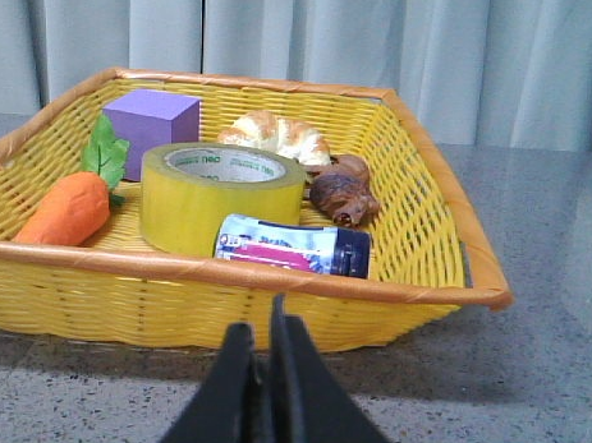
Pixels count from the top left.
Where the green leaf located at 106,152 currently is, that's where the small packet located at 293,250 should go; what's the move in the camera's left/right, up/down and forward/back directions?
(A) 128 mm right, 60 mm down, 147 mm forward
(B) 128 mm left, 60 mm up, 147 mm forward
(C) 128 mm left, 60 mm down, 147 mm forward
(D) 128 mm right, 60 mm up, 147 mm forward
(B) 128 mm left, 60 mm up, 147 mm forward
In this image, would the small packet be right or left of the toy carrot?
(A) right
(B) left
(A) right
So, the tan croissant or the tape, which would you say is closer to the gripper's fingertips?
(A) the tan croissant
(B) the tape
(B) the tape
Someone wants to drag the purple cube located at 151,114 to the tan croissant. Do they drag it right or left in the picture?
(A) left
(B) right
(B) right
